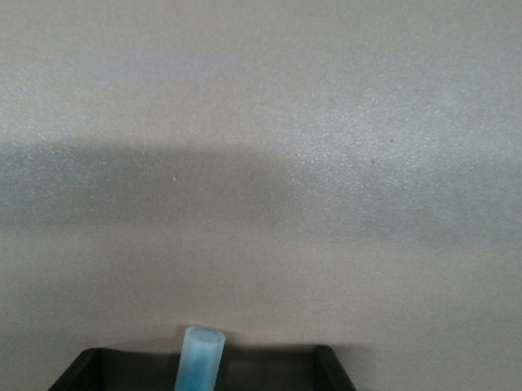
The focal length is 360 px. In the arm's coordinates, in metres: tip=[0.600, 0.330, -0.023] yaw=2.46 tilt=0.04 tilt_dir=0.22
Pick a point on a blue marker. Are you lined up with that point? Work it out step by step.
Blue marker: pixel (204, 343)
Going straight down, the gripper lands at: (208, 355)
Offset right in the image ≈ 0.001 m
Offset up in the image ≈ 0.019 m
Image right, in the arm's axes = (cos(yaw), sin(yaw)) = (cos(2.46), sin(2.46)) = (-0.777, 0.630)
Image up, in the arm's axes = (-sin(yaw), cos(yaw)) = (-0.630, -0.777)
Move = offset right × image right + offset up × image up = 0.001 × (-0.777, 0.630) + 0.019 × (-0.630, -0.777) = (-0.013, -0.014) m
Goal = tip + move = (0.600, 0.330) + (-0.013, -0.014) = (0.587, 0.316) m
Distance to move = √((-0.013)² + (-0.014)²) = 0.019 m
Lined up (within 0.02 m)? 0.019 < 0.02, so yes
